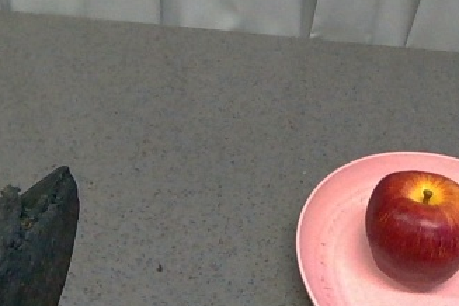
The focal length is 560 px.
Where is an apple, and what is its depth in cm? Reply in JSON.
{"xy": [418, 216], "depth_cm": 38.3}
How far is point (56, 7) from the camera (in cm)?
76.5
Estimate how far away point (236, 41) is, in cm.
72.9
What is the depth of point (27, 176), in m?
0.501
